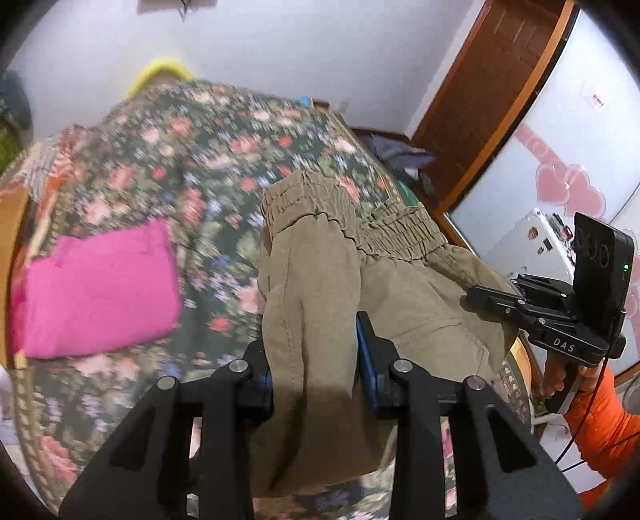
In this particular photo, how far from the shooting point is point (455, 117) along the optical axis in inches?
63.17

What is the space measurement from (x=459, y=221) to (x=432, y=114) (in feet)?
3.909

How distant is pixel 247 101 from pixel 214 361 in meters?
0.566

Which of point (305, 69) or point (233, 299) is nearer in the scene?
point (233, 299)

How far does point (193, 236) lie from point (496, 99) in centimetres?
213.5

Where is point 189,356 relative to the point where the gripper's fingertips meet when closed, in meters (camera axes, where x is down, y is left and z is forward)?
(0.057, 0.123, 0.063)

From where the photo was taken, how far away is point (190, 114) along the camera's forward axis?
0.407 meters

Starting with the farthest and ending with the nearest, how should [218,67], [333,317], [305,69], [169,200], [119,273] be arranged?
1. [305,69]
2. [218,67]
3. [169,200]
4. [119,273]
5. [333,317]

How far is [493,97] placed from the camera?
1.237 metres

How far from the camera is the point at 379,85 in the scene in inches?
60.27

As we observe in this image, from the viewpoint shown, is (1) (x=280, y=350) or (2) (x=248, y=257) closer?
(1) (x=280, y=350)

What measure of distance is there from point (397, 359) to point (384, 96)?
213.1cm

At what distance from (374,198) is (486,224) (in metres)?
1.102

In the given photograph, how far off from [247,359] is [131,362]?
204mm

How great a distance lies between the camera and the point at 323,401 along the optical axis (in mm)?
72

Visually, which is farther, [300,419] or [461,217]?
[461,217]

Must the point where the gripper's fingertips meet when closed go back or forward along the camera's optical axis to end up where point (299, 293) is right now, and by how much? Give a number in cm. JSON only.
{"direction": "back", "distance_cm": 3.5}

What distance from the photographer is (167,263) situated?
0.246 meters

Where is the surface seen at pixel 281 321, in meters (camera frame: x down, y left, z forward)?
(0.023, 0.015, 0.089)

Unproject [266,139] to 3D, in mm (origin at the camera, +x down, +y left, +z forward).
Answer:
(-234, 107, 435)

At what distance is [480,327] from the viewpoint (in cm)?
16.2

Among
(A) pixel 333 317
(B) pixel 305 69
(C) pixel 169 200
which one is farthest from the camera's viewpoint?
(B) pixel 305 69

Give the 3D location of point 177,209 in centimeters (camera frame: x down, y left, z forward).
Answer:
(-7.0, 20.4, 30.0)

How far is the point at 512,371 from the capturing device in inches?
11.53

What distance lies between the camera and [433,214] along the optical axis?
143.6cm

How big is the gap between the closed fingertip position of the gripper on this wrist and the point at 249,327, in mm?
126

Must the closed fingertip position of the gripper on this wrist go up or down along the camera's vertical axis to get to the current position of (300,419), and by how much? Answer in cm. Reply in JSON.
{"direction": "down", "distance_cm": 2.1}
